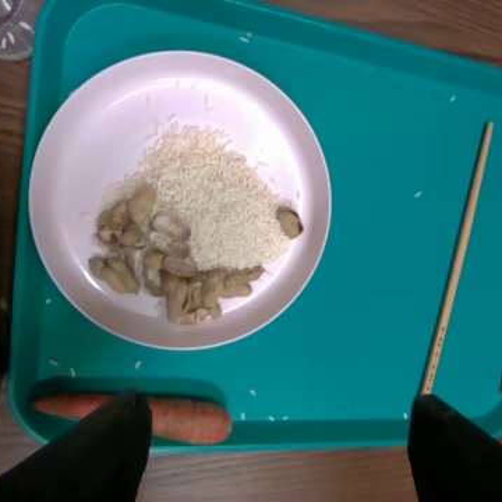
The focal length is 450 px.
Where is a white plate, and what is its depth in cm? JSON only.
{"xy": [188, 88], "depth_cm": 28.5}
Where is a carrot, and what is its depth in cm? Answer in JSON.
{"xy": [194, 423], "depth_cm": 30.3}
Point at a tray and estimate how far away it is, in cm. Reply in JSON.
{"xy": [315, 381], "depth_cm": 34.8}
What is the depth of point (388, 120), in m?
0.334
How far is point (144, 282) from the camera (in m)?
0.289
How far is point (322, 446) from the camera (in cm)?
34.6
